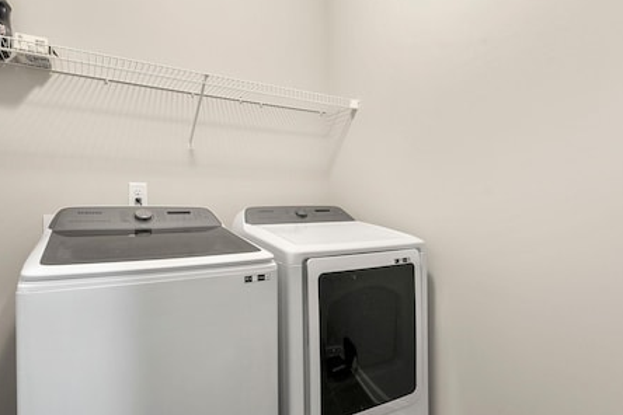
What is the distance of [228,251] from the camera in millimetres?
1102

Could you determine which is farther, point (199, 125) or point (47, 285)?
point (199, 125)

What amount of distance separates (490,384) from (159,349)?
1.20m

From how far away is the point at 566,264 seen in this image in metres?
1.13

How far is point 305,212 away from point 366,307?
2.10 ft

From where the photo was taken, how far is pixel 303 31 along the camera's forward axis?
7.00 feet

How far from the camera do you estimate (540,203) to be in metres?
1.19

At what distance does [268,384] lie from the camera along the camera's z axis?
3.59 feet

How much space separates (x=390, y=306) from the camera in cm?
139

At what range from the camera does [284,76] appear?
2.05 m

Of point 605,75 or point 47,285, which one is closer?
point 47,285

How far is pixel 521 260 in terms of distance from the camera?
124 cm

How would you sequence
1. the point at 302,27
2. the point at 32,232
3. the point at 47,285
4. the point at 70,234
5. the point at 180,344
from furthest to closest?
the point at 302,27, the point at 32,232, the point at 70,234, the point at 180,344, the point at 47,285

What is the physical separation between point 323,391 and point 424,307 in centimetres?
55

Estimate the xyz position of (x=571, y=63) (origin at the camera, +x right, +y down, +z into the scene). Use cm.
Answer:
(80, -44, 111)

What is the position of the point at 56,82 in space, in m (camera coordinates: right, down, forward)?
(-1.10, -0.54, 1.43)

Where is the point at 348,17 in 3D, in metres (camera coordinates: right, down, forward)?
(0.21, -1.12, 2.05)

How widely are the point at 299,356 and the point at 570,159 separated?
108 centimetres

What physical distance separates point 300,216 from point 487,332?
3.09 ft

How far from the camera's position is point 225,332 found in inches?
39.9

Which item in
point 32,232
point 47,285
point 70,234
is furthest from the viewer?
point 32,232

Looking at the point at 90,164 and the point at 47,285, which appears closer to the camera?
the point at 47,285

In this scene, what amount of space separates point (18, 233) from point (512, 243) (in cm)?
194
